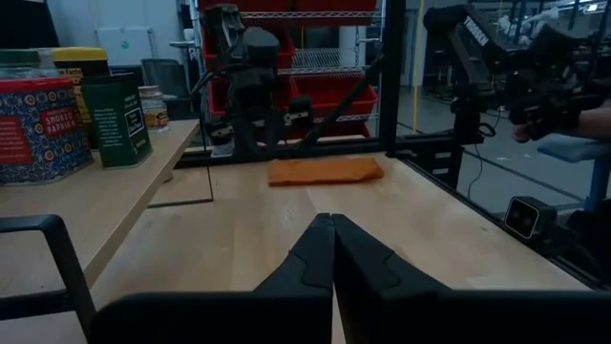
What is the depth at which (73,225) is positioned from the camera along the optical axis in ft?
0.618

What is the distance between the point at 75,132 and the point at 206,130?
252 millimetres

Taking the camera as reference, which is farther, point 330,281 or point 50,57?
point 50,57

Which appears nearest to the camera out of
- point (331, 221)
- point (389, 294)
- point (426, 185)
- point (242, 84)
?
point (389, 294)

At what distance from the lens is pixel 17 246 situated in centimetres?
16.5

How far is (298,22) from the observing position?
5.599 feet

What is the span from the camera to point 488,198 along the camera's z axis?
85.04 inches

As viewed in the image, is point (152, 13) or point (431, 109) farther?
point (431, 109)

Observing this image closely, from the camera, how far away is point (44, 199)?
22.5 centimetres

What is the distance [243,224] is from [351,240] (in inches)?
15.98

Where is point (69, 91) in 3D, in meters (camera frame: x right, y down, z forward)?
(-0.210, -0.073, 0.269)

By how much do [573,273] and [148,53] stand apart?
4.632 m

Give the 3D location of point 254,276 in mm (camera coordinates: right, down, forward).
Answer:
(-62, 118, 358)

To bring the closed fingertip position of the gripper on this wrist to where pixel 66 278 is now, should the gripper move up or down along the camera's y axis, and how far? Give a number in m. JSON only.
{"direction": "down", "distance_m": 0.026}

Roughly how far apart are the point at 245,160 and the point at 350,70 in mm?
1536

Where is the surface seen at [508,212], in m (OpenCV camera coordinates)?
(0.276, 0.052, 0.422)

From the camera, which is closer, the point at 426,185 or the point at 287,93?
the point at 426,185

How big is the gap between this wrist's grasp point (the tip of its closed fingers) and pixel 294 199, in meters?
0.441

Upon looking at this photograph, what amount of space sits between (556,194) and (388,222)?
241.2cm

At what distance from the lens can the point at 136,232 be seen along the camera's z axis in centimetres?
45.6

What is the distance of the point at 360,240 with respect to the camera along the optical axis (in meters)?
0.083

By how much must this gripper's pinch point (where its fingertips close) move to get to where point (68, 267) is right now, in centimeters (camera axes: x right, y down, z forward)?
(-11.2, 2.0, 2.1)

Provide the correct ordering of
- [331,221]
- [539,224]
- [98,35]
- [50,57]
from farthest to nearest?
1. [98,35]
2. [539,224]
3. [50,57]
4. [331,221]

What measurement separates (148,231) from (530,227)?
20.72 inches

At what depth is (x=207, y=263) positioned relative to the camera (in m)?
0.384

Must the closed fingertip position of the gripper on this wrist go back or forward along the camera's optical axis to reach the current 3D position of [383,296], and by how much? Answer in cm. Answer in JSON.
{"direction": "back", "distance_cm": 5.1}

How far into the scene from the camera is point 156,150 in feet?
1.120
